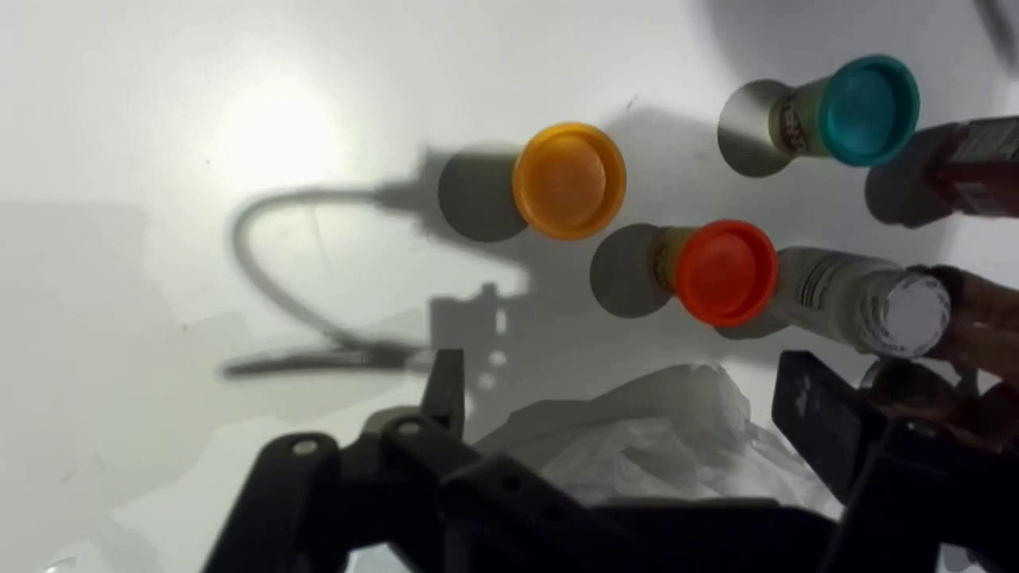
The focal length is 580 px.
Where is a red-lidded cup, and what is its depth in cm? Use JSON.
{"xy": [727, 273], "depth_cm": 28.1}
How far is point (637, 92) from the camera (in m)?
0.310
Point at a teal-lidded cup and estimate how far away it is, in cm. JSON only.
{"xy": [868, 112], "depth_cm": 28.2}
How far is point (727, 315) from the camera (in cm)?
28.4
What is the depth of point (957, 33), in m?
0.338
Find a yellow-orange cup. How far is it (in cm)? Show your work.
Position in the image: (569, 182)
Edge pixels: (569, 122), (569, 240)
Span in the image = 240 - 122 = 118 px
Real span ~ 5.1 cm
Depth = focal length * real span / span in the image = 580 * 5.1 / 118 = 25.1 cm
